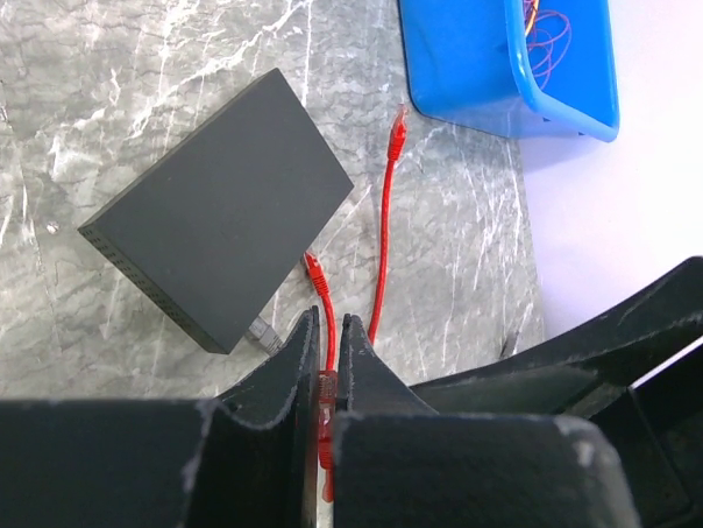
[request] What's the camera's distance to pixel x=192, y=372?
[reply] Approximately 26.8 cm
[request] What's farther from the viewpoint: pixel x=107, y=216 or pixel x=348, y=255?
[reply] Pixel x=348, y=255
[request] What's the distance between pixel x=608, y=15 and pixel x=107, y=216?
[reply] Approximately 61.8 cm
[request] Quick one: depth of pixel x=228, y=174?
[reply] Approximately 26.6 cm
[request] How far away from the viewer does pixel x=608, y=15 sit?
[reply] Approximately 55.6 cm
[request] From the camera's viewpoint, is pixel x=93, y=258 closer in than pixel x=641, y=434?
[reply] No
[request] What's the straight distance from pixel x=93, y=258 over to pixel x=348, y=255?
[reply] Approximately 19.0 cm
